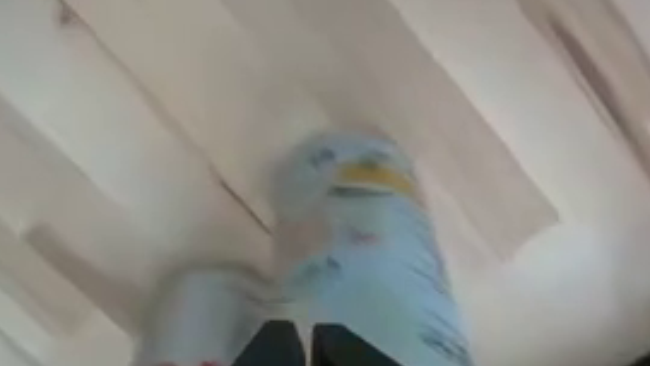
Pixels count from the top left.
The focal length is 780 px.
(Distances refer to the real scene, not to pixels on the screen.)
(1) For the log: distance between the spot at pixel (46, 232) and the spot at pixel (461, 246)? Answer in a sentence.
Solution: The distance from the spot at pixel (46, 232) to the spot at pixel (461, 246) is 17 cm.
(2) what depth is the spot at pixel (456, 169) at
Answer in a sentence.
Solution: The distance between the lens and the spot at pixel (456, 169) is 31 cm.
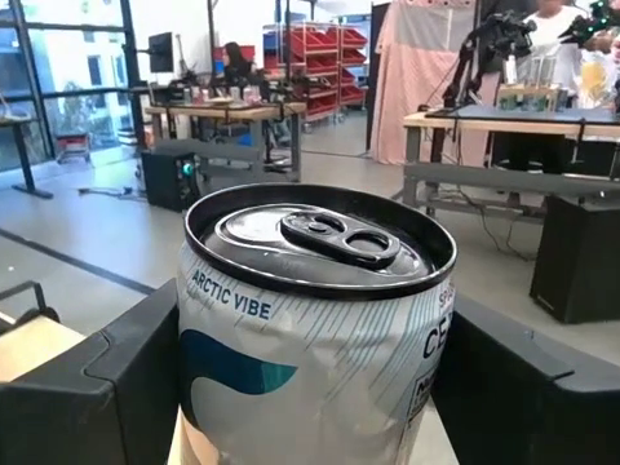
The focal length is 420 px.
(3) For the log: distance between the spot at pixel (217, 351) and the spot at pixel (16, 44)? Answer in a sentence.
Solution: The distance from the spot at pixel (217, 351) to the spot at pixel (16, 44) is 512 cm.
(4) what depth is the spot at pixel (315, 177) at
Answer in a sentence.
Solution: The distance between the lens and the spot at pixel (315, 177) is 418 cm.
